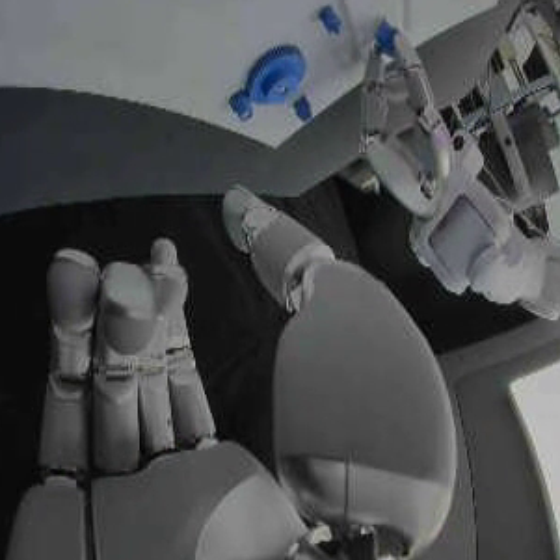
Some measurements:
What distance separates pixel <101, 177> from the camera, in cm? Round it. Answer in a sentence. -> The z-distance from the camera to pixel <101, 177> is 22cm.
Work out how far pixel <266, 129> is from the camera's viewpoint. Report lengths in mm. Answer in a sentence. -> From where the picture was taken, pixel <266, 129> is about 328mm away.
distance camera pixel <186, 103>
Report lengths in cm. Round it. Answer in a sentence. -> The depth of pixel <186, 103> is 20cm.
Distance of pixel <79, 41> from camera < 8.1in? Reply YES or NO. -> YES.
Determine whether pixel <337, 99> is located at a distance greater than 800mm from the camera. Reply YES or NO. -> NO.
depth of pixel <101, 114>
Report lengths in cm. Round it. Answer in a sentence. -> From the viewpoint of this photo, pixel <101, 114> is 15cm away.
